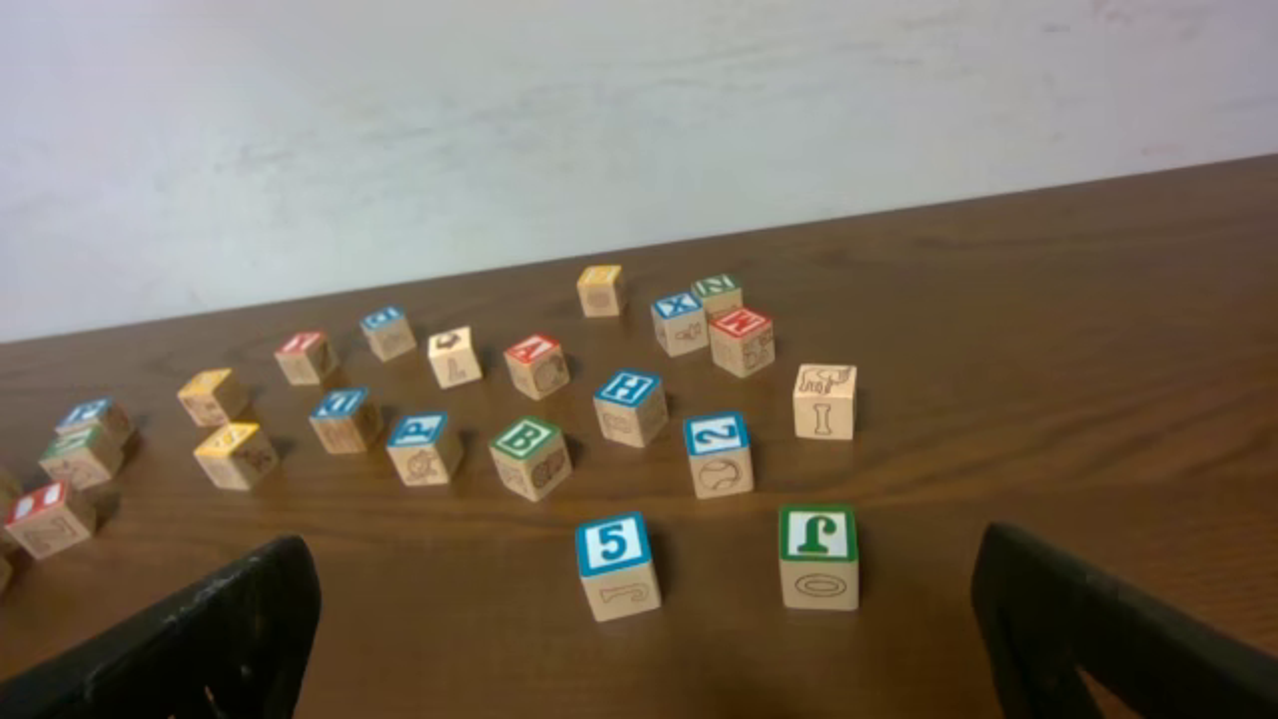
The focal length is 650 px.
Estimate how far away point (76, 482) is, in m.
0.440
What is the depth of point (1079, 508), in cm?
28.3
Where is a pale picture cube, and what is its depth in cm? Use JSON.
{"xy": [715, 438], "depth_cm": 32.3}
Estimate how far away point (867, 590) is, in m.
0.270
